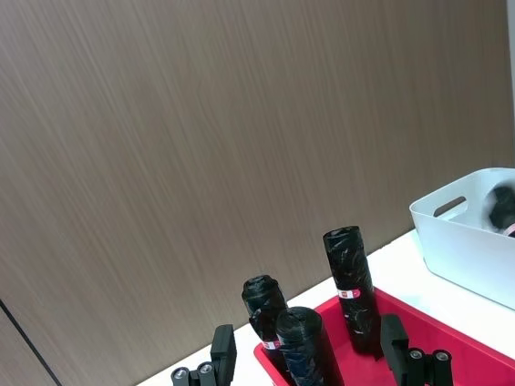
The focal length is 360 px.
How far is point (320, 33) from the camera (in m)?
0.577
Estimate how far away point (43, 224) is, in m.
0.456
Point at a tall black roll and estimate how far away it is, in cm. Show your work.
Position in the image: (306, 350)
Opposite edges: (288, 366), (333, 351)
Size in pixels = sqrt((333 - 288)^2 + (366 - 351)^2) = 47 px
Real size: about 4.1 cm
Distance = focal length * real size / size in pixels = 360 * 4.1 / 47 = 31.4 cm
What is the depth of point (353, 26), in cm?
60.1
